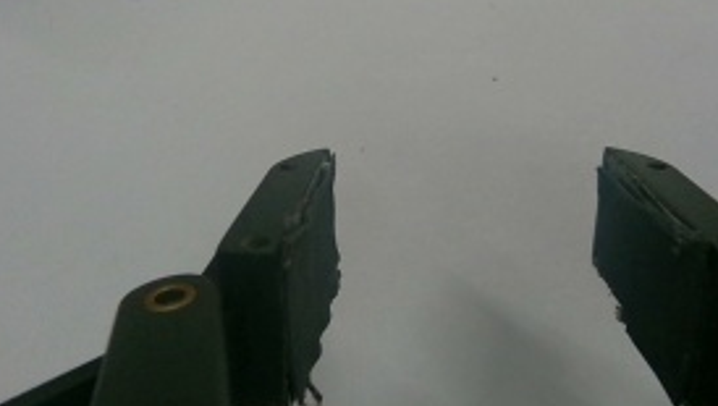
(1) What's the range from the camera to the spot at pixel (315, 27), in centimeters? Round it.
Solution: 20 centimeters
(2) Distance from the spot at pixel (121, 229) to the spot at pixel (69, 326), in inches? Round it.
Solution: 1 inch
